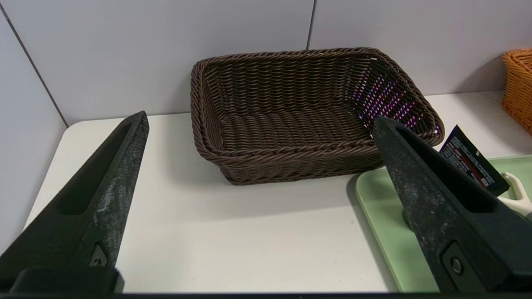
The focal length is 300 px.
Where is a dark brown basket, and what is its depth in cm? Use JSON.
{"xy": [287, 105], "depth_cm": 50.6}
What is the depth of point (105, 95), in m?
0.49
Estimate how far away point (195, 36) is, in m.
0.43
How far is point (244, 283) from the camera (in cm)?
32.5
